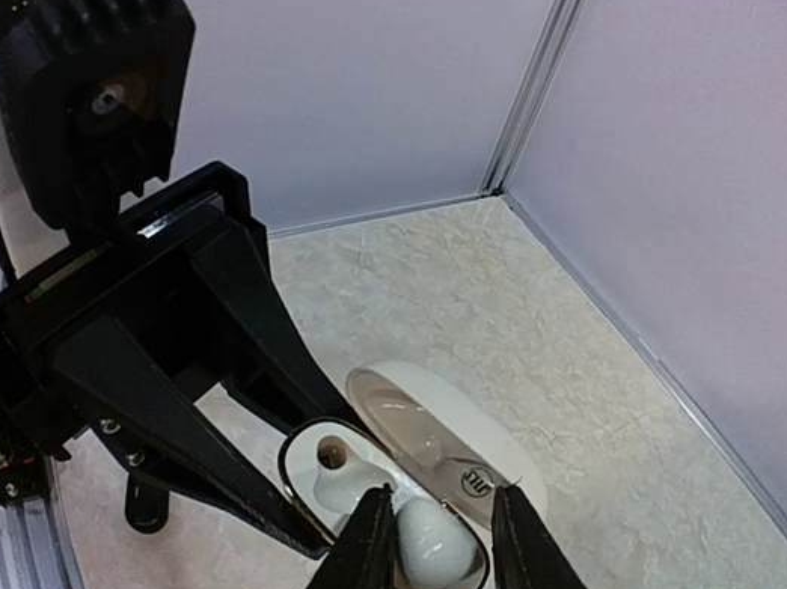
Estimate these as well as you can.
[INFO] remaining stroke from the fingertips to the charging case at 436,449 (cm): 1.3
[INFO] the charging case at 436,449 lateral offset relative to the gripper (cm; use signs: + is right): -0.1
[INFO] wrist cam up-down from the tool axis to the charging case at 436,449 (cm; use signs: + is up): 0.4
